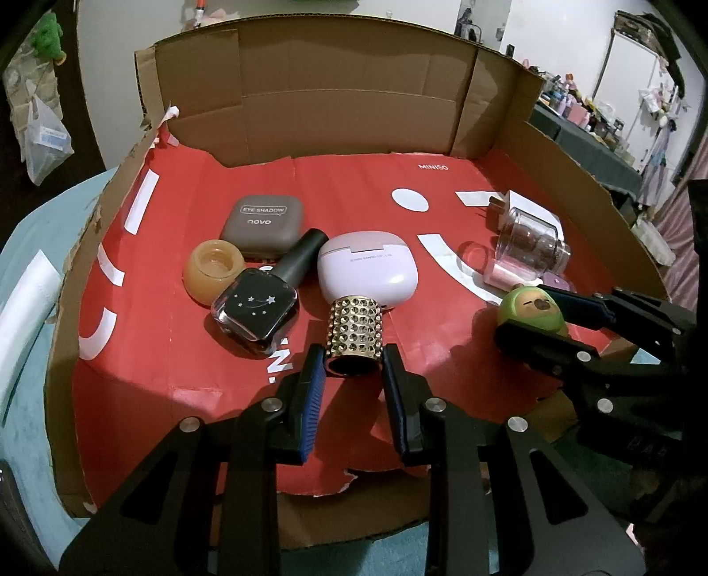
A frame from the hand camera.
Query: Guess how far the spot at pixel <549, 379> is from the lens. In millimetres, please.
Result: About 125 millimetres.
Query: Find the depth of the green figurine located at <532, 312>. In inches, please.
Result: About 4.7 inches.
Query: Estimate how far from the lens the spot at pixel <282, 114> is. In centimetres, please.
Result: About 19.8 centimetres.
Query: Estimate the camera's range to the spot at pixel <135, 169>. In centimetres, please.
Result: About 11.7 centimetres.
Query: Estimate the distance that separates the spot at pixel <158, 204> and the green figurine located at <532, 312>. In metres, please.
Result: About 0.232 metres.
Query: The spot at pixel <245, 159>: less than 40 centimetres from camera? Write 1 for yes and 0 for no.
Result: 1
